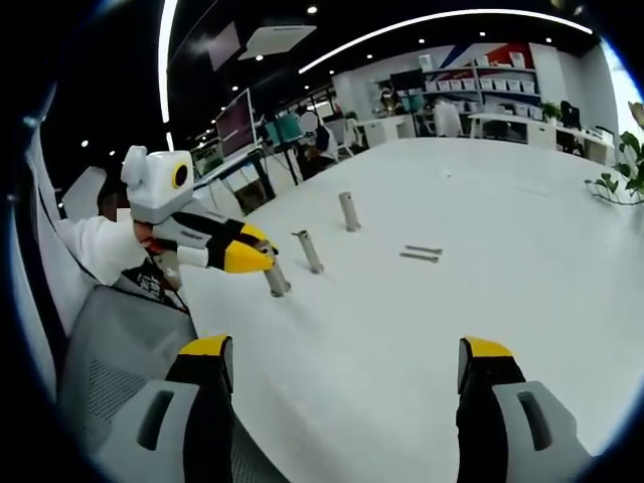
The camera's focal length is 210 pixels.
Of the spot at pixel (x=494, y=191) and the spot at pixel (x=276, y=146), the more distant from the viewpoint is the spot at pixel (x=276, y=146).
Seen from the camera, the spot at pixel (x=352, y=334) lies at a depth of 0.198 m.
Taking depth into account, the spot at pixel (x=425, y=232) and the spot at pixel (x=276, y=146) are 1.972 m apart.
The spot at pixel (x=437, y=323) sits 0.179 m from the camera.
